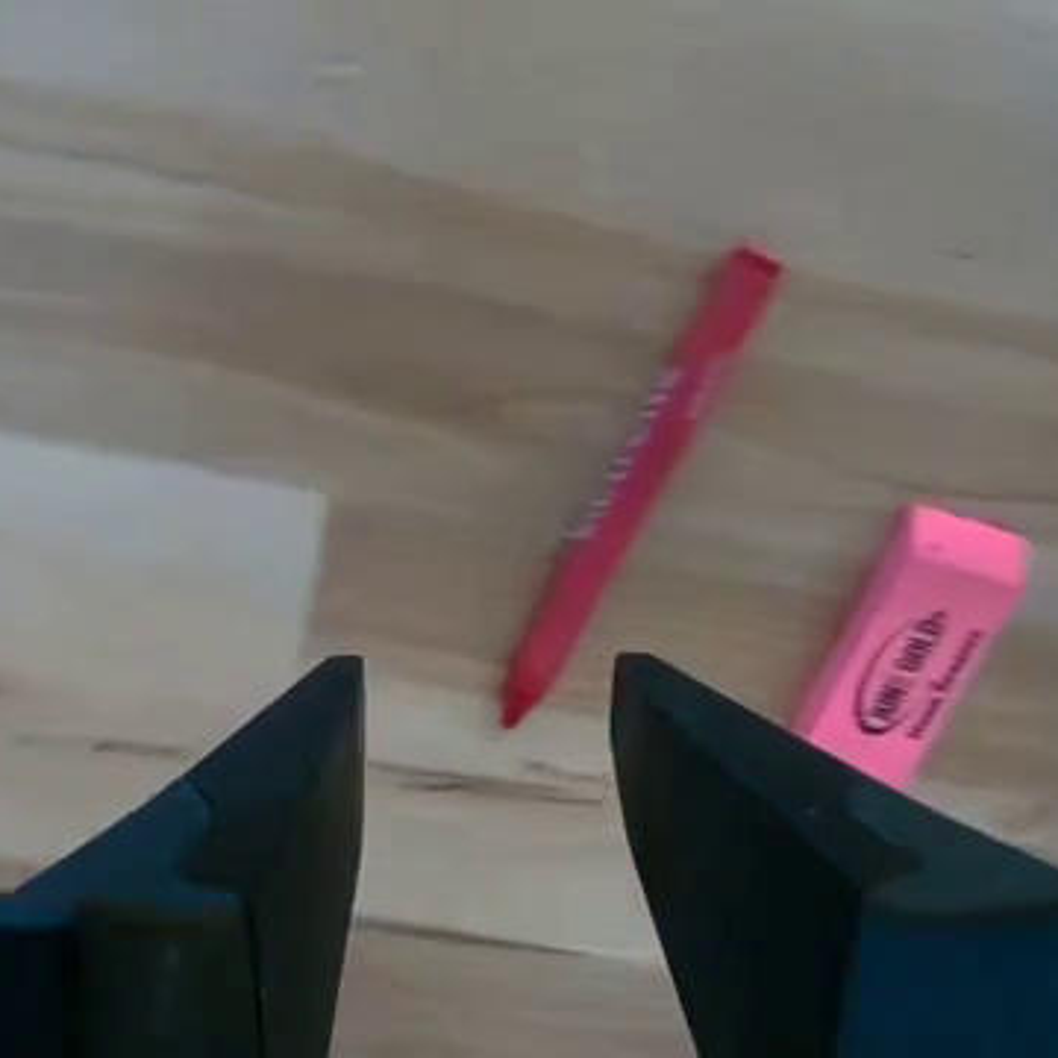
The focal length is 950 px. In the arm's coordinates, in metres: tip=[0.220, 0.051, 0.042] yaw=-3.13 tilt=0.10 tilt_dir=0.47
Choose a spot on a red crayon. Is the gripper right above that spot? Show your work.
Red crayon: pixel (639, 483)
Where the gripper would land: (500, 510)
Gap right in the image ≈ 0.023 m
Gap up in the image ≈ 0.005 m
Image right, in the arm's axes = (cos(yaw), sin(yaw)) = (cos(-3.13), sin(-3.13)) = (-1.000, -0.012)
Image up, in the arm's axes = (-sin(yaw), cos(yaw)) = (0.012, -1.000)
Move = gap right × image right + gap up × image up = 0.023 × (-1.000, -0.012) + 0.005 × (0.012, -1.000) = (-0.023, -0.005) m
New position = tip + move = (0.220, 0.051) + (-0.023, -0.005) = (0.197, 0.046) m
Distance to move = √((-0.023)² + (-0.005)²) = 0.024 m
Lined up (within 0.02 m)? 0.024 ≥ 0.02, so no
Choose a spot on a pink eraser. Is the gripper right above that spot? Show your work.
Pink eraser: pixel (912, 624)
Where the gripper would land: (500, 510)
Gap right in the image ≈ 0.071 m
Gap up in the image ≈ -0.019 m
Image right, in the arm's axes = (cos(yaw), sin(yaw)) = (cos(-3.13), sin(-3.13)) = (-1.000, -0.012)
Image up, in the arm's axes = (-sin(yaw), cos(yaw)) = (0.012, -1.000)
Move = gap right × image right + gap up × image up = 0.071 × (-1.000, -0.012) + (-0.019) × (0.012, -1.000) = (-0.071, 0.018) m
New position = tip + move = (0.220, 0.051) + (-0.071, 0.018) = (0.149, 0.069) m
Distance to move = √((-0.071)² + 0.018²) = 0.073 m
Lined up (within 0.02 m)? 0.073 ≥ 0.02, so no
